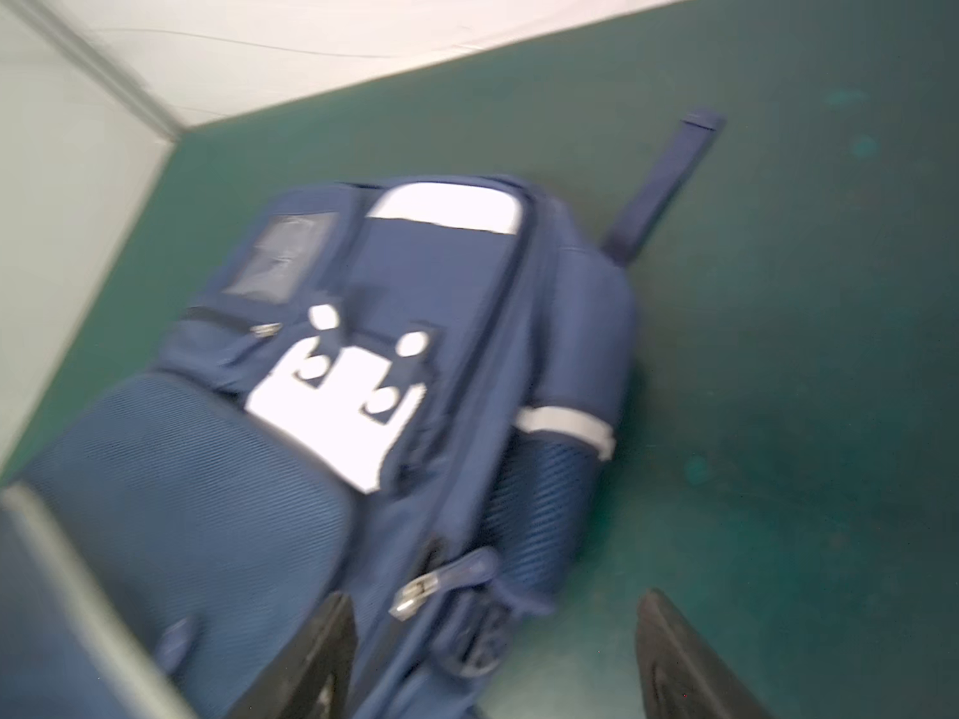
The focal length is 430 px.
Relative to the short navy webbing strap at pixel (699, 126), is a rightward gripper move in the camera view a move away from or toward it?
Answer:
toward
Would shifting the gripper slightly leftward, as seen by the camera, bring it nearer to the short navy webbing strap at pixel (699, 126)?
Answer:
no
